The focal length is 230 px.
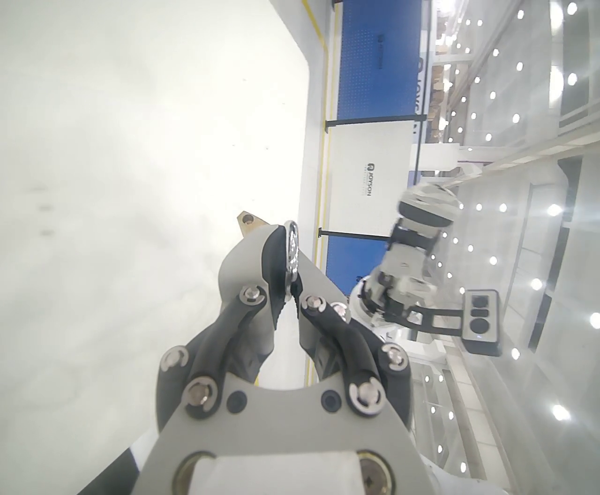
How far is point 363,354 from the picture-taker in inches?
2.99

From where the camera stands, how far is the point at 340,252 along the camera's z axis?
312.1cm

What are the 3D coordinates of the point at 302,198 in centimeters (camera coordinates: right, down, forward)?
(12.4, -52.4, 243.9)

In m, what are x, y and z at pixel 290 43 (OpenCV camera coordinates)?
(-0.001, -0.404, 0.426)

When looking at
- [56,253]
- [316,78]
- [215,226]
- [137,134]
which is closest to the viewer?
[56,253]

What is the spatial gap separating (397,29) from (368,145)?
1201mm

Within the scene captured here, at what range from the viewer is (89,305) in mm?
180

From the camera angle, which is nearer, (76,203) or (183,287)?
(76,203)

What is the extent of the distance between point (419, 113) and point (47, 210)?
122.58 inches

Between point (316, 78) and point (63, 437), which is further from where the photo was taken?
point (316, 78)

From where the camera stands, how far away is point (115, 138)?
17.9cm

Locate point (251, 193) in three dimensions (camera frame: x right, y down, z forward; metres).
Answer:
(-0.068, -0.093, 0.389)

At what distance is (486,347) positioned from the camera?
22.2 centimetres

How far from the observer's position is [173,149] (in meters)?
0.234

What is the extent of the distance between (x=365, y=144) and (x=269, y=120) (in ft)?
8.801

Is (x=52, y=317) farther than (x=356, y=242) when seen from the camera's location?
No

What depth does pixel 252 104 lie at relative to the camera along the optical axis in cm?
35.1

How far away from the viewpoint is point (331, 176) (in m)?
2.954

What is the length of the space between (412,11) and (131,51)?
328.7 cm

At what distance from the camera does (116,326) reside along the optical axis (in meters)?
0.204

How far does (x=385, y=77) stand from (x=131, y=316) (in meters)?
3.179

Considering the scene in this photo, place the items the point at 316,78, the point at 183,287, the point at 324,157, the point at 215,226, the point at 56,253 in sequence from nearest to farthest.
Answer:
the point at 56,253 < the point at 183,287 < the point at 215,226 < the point at 316,78 < the point at 324,157

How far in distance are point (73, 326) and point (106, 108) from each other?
177 millimetres
